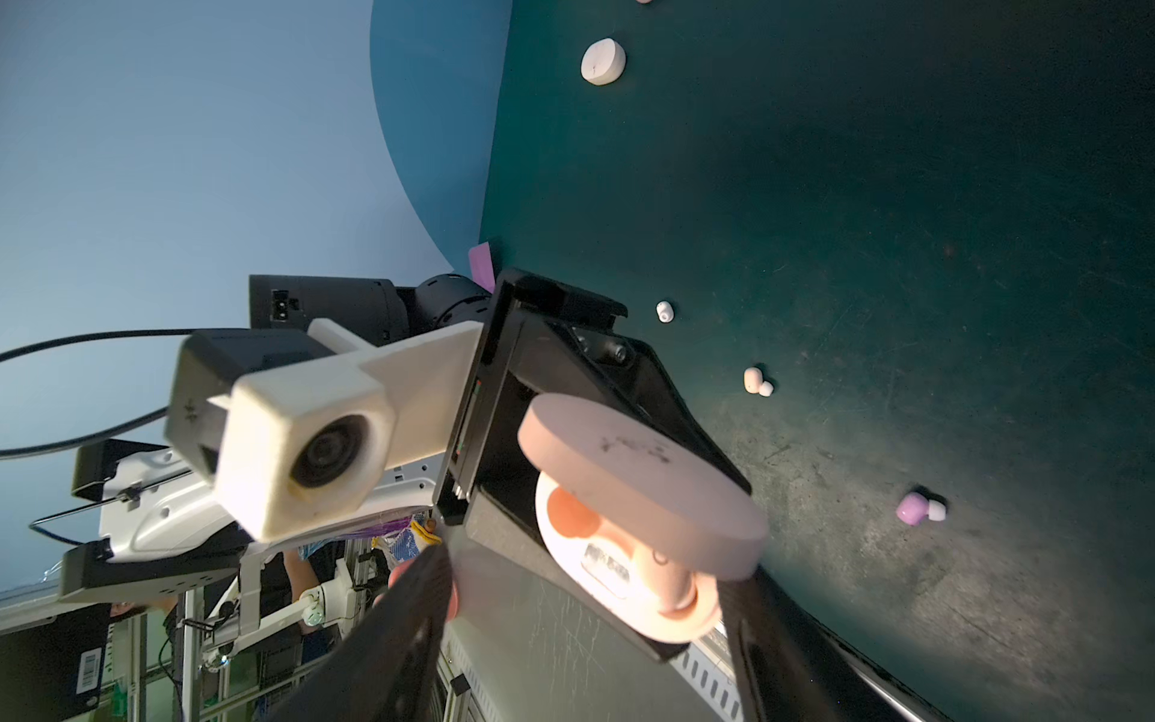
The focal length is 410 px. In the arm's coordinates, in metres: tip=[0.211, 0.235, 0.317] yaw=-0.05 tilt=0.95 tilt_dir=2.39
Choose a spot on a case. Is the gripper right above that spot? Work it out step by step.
Case: pixel (624, 581)
Where the gripper would land: (620, 540)
Error right in the image: about 0.000 m
Error up in the image: about -0.010 m
Image right, in the arm's axes = (cos(yaw), sin(yaw)) = (cos(-0.05), sin(-0.05)) = (0.999, -0.050)
Image up, in the arm's axes = (-sin(yaw), cos(yaw)) = (0.050, 0.999)
Move = error right * image right + error up * image up = 0.000 * (0.999, -0.050) + (-0.010) * (0.050, 0.999) = (-0.001, -0.010) m
Target = tip + move = (0.211, 0.235) + (-0.001, -0.010) = (0.210, 0.225) m
Length of the move = sqrt((-0.001)^2 + (-0.010)^2) = 0.010 m
Lined up (within 0.02 m)? 0.010 < 0.02, so yes
